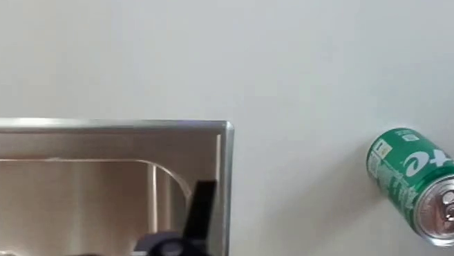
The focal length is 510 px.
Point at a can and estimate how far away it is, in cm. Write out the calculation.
Pixel: (434, 189)
Endpoints: (403, 215), (448, 155)
Span in the image = sqrt((448 - 403)^2 + (215 - 155)^2) = 75 px
Actual span ≈ 5.3 cm
Distance from the camera = focal length * actual span / span in the image = 510 * 5.3 / 75 = 36.0 cm
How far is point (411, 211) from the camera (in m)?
0.351
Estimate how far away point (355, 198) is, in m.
0.449
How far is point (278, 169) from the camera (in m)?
0.431
